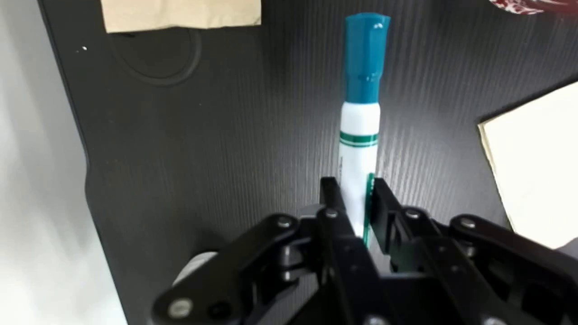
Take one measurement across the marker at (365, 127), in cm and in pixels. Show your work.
True span: about 1.7 cm
Edge pixels: (340, 126), (379, 129)
Span in pixels = sqrt((379 - 340)^2 + (129 - 126)^2) = 39 px
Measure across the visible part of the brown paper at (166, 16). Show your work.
True span: about 10.8 cm
Edge pixels: (103, 16), (260, 16)
Span in pixels = 260 - 103 = 157 px
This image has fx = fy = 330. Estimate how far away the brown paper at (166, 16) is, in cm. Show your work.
Depth = focal length * true span / span in pixels = 330 * 10.8 / 157 = 22.7 cm
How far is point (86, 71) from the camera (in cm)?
25.7
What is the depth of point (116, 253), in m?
0.352
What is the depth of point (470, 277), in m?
0.087
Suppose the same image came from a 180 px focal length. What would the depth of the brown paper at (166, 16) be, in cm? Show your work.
Depth = focal length * true span / span in pixels = 180 * 10.8 / 157 = 12.4 cm
